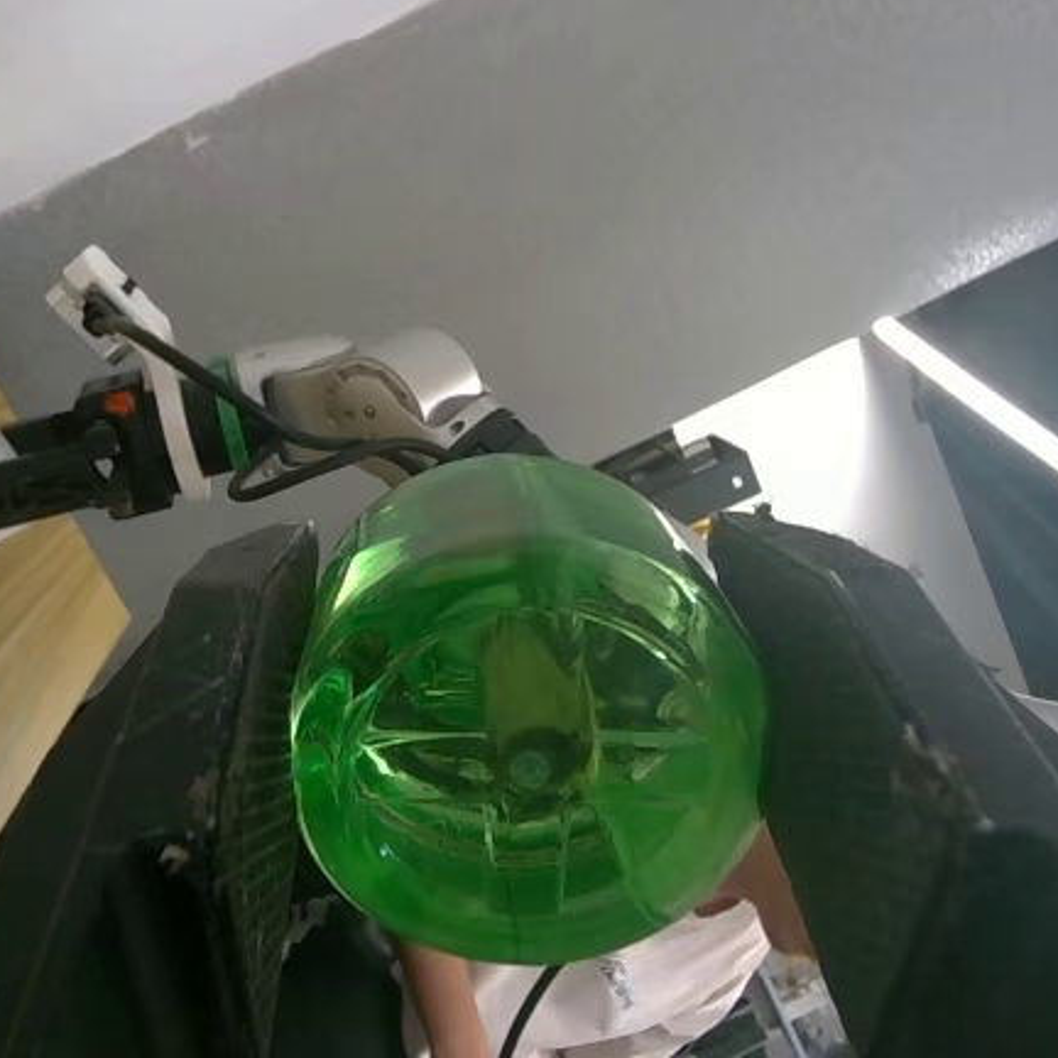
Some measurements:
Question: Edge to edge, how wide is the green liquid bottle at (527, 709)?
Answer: Approx. 39mm.

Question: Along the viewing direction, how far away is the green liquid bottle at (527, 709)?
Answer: Approx. 81mm.

